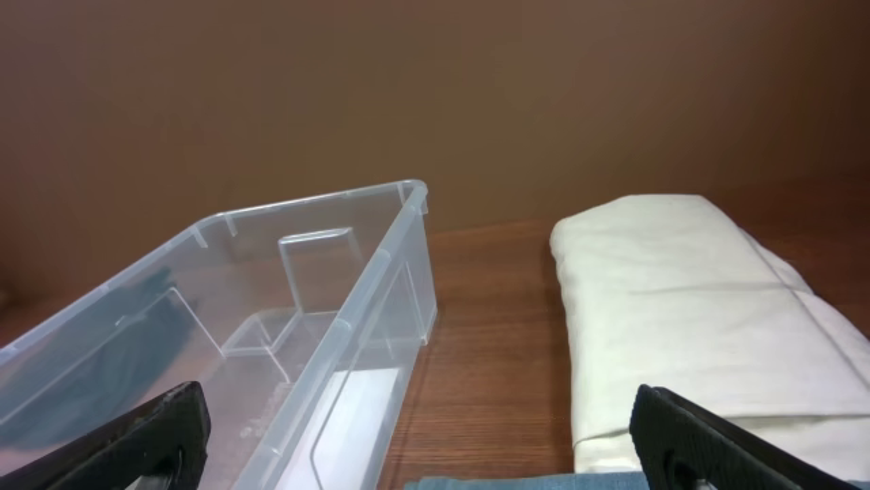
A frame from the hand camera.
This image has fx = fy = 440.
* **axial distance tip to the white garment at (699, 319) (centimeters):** 19
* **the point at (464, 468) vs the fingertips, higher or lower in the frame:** lower
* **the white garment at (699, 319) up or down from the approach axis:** down
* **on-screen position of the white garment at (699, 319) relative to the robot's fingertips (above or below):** above
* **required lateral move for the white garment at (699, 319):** right
